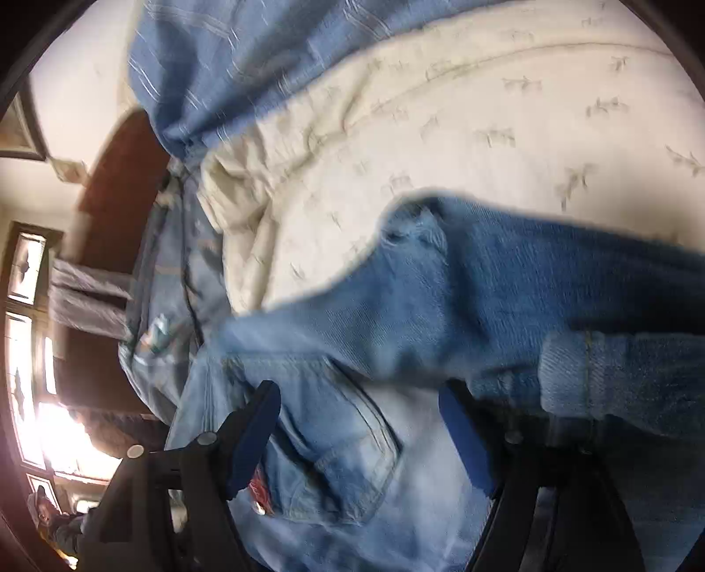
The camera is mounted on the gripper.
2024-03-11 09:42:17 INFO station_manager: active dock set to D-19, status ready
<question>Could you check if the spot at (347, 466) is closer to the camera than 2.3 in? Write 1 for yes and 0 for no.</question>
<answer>0</answer>
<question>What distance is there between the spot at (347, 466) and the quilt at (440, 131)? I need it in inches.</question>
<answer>8.0 in.</answer>
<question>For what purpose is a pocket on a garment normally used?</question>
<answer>Holding small personal items.</answer>
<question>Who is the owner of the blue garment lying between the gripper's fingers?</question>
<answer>The photo cannot tell.</answer>
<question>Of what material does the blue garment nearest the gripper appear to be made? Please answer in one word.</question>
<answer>Denim</answer>
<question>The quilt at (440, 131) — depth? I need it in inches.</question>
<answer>5.5 in.</answer>
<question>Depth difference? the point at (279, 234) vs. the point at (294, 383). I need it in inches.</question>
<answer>5.7 in.</answer>
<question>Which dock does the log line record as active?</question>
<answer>The log line records the active dock as D-19.</answer>
